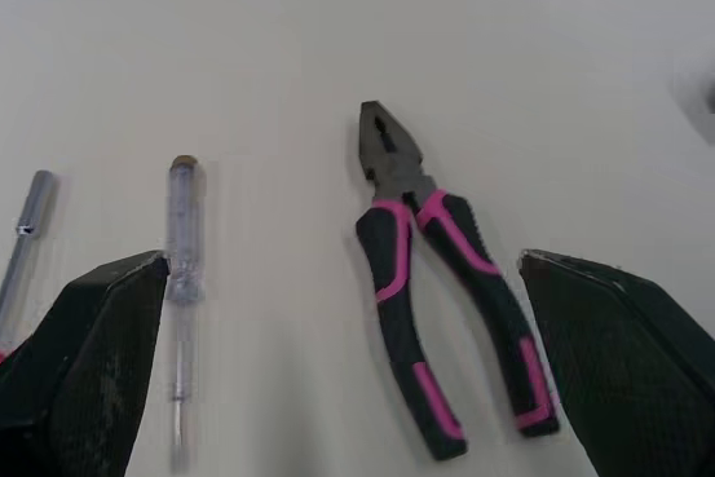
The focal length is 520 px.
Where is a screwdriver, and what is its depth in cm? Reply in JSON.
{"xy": [185, 222], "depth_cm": 22.7}
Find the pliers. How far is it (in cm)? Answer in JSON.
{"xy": [388, 151], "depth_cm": 22.8}
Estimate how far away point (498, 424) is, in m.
0.176
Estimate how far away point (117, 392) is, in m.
0.073
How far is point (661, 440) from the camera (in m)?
0.064
